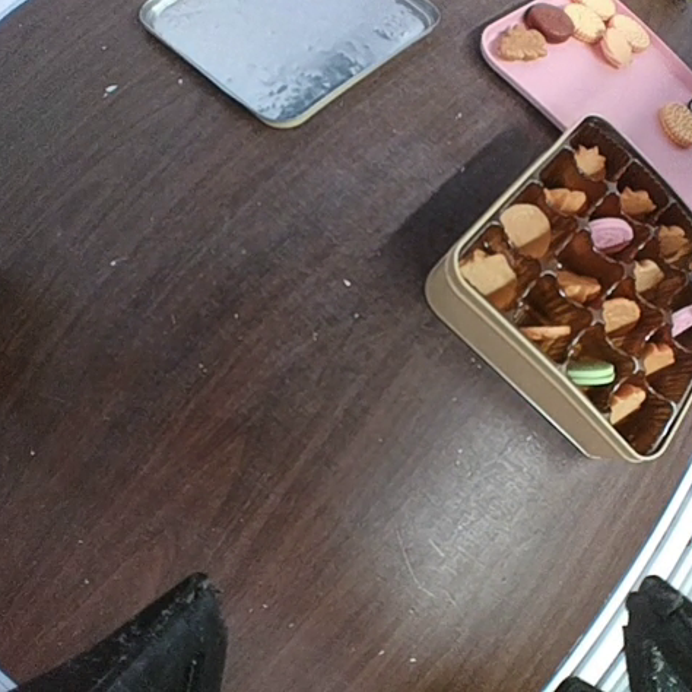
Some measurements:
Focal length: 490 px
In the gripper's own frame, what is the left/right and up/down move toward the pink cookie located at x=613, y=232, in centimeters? Move the gripper 12.4 cm to the right and 3.7 cm up.
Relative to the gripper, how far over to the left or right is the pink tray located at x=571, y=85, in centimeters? That's 12.8 cm to the right.
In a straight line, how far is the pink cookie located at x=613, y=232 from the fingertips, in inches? About 10.9 in straight-line.
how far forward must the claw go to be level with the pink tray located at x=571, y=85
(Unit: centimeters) Around 37.5 cm to go.
